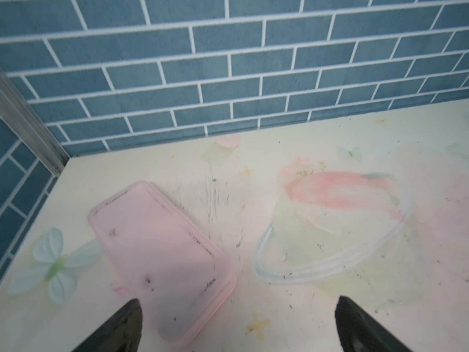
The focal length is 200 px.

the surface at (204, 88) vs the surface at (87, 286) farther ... The surface at (204, 88)
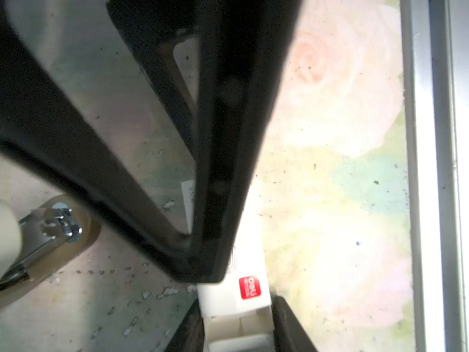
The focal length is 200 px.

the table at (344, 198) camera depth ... 9.8 centimetres
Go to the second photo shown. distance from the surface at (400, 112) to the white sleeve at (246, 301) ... 11.4 centimetres
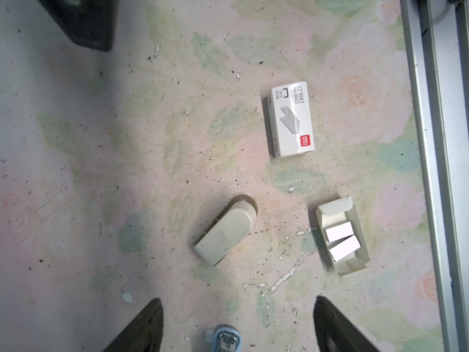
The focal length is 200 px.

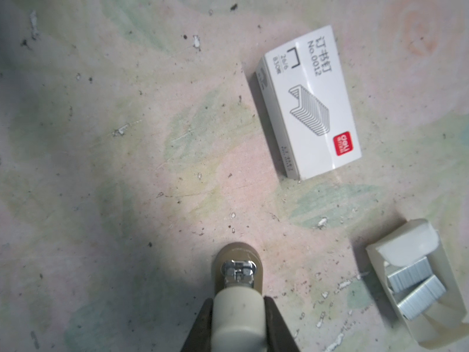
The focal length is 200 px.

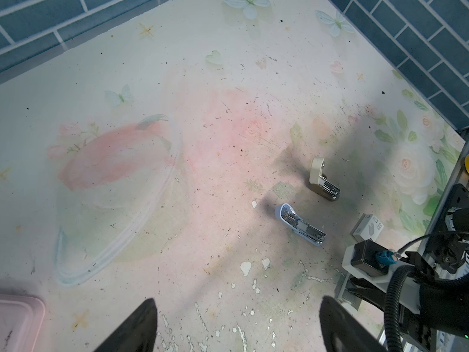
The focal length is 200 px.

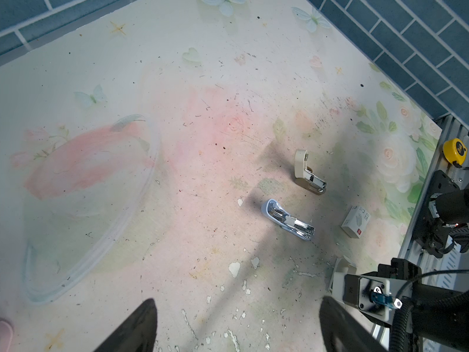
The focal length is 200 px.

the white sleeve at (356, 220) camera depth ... 35.9 centimetres
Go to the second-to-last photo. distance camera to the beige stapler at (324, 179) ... 35.8 centimetres
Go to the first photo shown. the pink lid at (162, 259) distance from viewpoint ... 21.5 centimetres
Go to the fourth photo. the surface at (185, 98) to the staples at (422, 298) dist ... 16.9 centimetres
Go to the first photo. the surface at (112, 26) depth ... 32.2 centimetres
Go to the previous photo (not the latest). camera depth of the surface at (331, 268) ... 33.9 centimetres
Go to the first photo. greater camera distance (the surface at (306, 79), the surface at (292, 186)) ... The surface at (306, 79)
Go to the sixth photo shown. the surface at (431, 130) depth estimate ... 52.7 centimetres
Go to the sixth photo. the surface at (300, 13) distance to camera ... 54.5 centimetres
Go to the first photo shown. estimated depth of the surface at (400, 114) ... 45.5 centimetres
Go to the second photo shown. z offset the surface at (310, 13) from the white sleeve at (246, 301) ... 3.2 centimetres
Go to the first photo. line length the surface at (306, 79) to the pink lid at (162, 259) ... 42.1 centimetres
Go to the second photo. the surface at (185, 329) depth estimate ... 6.9 centimetres
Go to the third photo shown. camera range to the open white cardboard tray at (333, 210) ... 16.9 centimetres
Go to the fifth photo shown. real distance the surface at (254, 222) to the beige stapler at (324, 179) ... 14.8 centimetres
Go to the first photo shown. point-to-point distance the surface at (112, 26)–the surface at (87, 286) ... 34.6 centimetres
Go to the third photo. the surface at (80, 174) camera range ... 20.0 centimetres
